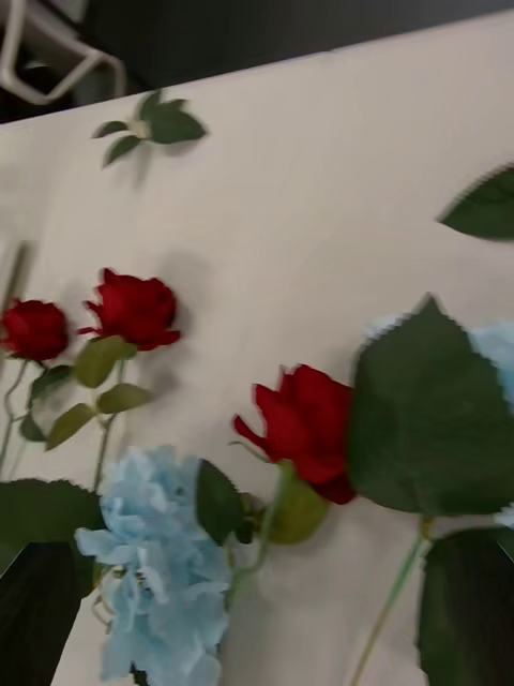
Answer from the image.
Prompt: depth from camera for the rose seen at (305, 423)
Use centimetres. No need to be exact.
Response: Roughly 23 centimetres.

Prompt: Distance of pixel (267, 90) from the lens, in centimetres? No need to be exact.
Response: About 38 centimetres.

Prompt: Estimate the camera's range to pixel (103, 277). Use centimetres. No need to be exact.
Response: Depth: 38 centimetres.

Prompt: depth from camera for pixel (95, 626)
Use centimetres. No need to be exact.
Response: Looks like 40 centimetres.

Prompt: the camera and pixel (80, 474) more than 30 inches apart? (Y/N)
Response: N

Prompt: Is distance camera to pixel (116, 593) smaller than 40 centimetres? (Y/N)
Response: Y

